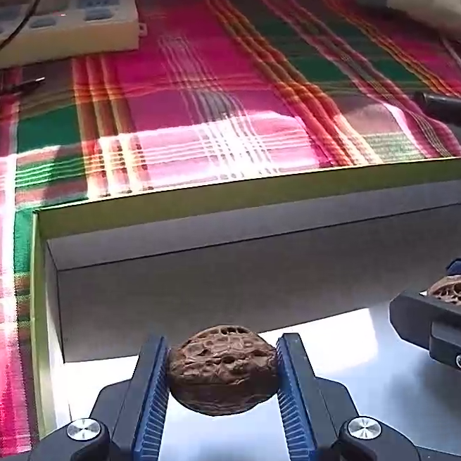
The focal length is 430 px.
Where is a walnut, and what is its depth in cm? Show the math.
Location: (223, 371)
Endpoints: (217, 326), (226, 415)
Size in pixels = √((226 − 217)² + (415 − 326)²) = 89 px
Physical size ≈ 2.3 cm
Distance from the camera = focal length × physical size ÷ size in pixels = 430 × 2.3 ÷ 89 = 11.1 cm
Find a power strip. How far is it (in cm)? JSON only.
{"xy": [102, 22], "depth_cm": 27.4}
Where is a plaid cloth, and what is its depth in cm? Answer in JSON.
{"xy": [235, 86], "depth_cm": 27.0}
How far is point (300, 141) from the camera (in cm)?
23.5
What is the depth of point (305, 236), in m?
0.186
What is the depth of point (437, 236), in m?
0.194
